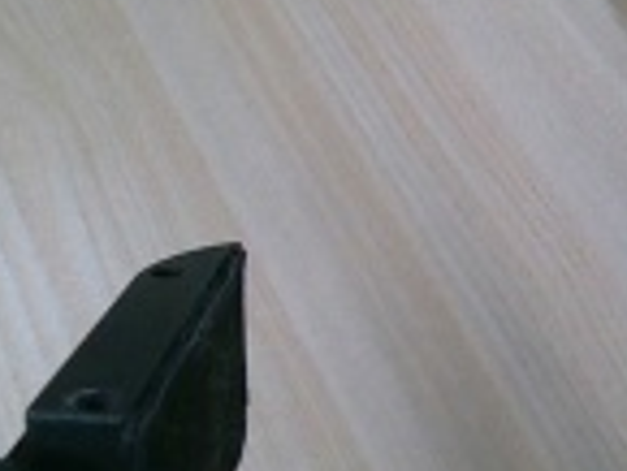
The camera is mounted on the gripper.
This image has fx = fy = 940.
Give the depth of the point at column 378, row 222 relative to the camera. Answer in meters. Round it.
Roughly 0.19 m.
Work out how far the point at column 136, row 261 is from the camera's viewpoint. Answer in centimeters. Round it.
Roughly 20 cm.
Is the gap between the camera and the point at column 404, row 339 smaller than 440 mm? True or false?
True.
